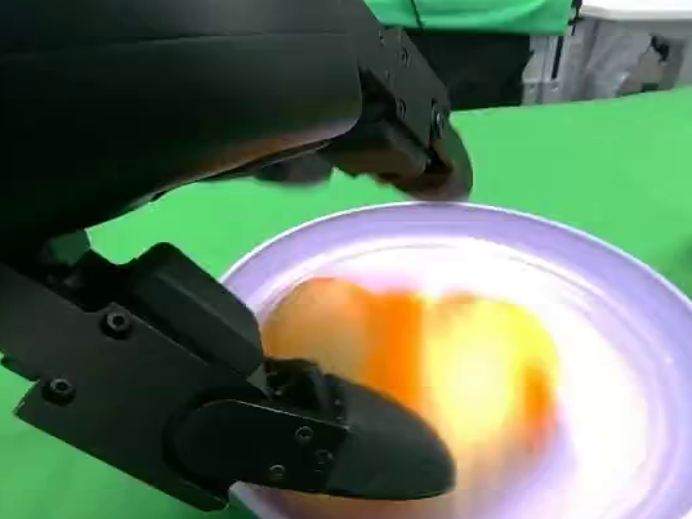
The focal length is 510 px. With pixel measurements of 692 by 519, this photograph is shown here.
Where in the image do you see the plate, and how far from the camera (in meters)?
[647, 340], 0.200 meters

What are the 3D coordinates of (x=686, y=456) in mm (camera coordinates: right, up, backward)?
(106, -62, -151)

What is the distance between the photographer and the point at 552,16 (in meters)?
0.790

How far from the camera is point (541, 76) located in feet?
2.795

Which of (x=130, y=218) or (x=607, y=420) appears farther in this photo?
(x=130, y=218)

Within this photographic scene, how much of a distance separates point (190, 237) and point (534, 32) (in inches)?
28.28

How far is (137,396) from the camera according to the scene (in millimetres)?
82

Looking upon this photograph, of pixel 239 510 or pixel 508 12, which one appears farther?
pixel 508 12

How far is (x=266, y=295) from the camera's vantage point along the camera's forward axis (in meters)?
0.237

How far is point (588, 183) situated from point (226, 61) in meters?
0.355

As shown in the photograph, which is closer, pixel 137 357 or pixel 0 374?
pixel 137 357

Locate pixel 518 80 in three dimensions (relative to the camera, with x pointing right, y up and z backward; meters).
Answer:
(0.294, 0.307, -0.851)

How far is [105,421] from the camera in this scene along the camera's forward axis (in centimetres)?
8.1

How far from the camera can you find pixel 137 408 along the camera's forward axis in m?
0.082

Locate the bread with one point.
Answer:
(469,365)

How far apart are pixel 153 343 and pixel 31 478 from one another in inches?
5.34

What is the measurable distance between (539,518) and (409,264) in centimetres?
13.8

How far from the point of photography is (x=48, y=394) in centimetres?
7.9

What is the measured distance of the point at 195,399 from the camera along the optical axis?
0.277ft
